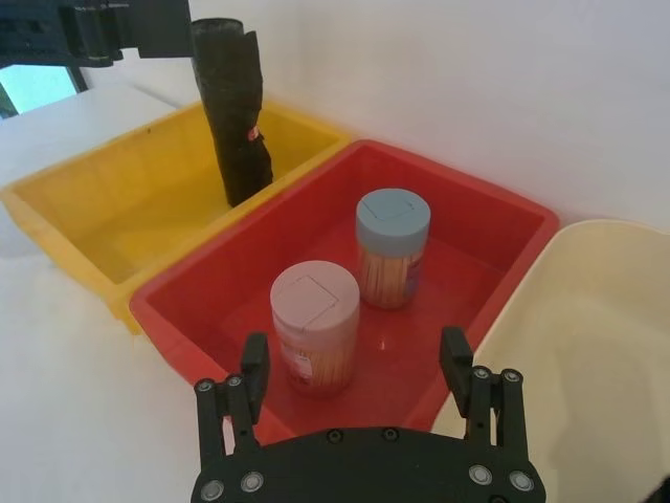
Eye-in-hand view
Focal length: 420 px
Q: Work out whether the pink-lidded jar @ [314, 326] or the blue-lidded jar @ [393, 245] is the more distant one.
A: blue-lidded jar
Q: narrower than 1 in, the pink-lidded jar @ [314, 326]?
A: No.
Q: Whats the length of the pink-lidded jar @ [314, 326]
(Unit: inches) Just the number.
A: 3.2
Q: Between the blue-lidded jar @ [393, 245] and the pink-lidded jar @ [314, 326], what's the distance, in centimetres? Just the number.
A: 8.3
